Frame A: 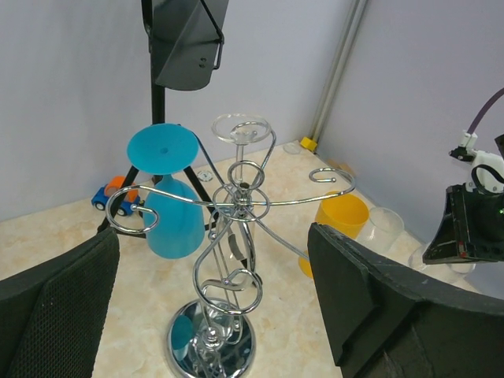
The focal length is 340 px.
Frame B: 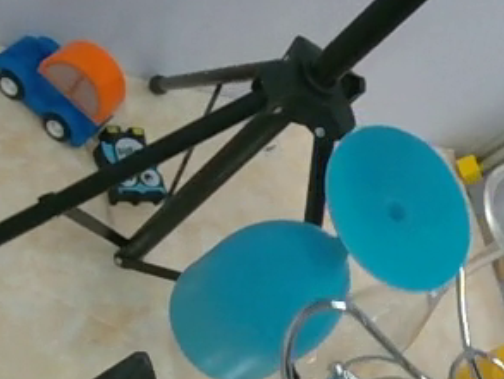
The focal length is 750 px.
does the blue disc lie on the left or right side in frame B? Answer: Right.
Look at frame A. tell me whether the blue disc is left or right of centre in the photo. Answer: Left.
